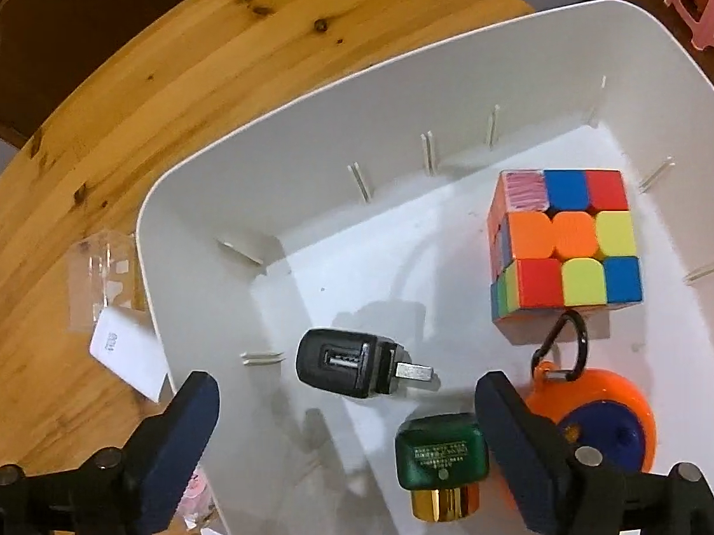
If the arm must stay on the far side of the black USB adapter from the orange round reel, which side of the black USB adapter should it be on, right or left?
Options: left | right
left

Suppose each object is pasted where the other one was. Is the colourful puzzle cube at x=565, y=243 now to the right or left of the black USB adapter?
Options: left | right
left

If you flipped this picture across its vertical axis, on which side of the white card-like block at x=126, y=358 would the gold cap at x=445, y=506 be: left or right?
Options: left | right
left

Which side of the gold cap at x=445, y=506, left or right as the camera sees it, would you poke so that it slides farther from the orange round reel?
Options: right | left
right

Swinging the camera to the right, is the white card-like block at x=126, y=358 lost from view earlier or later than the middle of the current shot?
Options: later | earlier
earlier

